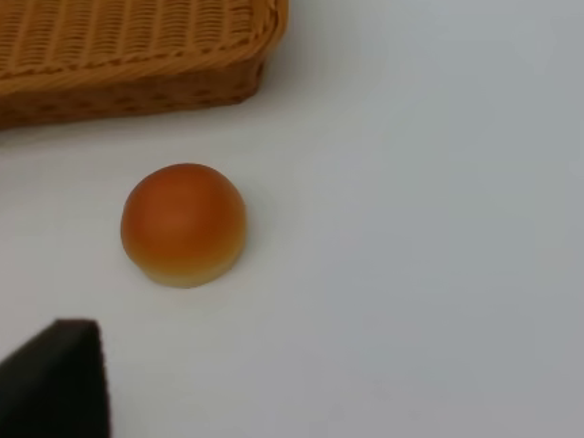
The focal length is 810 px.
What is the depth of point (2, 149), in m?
0.532
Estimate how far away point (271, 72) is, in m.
0.561
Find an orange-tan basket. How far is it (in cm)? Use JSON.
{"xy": [105, 79], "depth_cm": 47.7}
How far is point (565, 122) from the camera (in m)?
0.506
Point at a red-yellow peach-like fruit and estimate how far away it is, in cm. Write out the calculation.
Pixel: (183, 224)
Opposite edges: (121, 225), (247, 225)
Size in pixels = 247 − 121 = 126 px
Actual size ≈ 6.6 cm
Distance from the camera = focal length × actual size / size in pixels = 810 × 6.6 / 126 = 42.4 cm
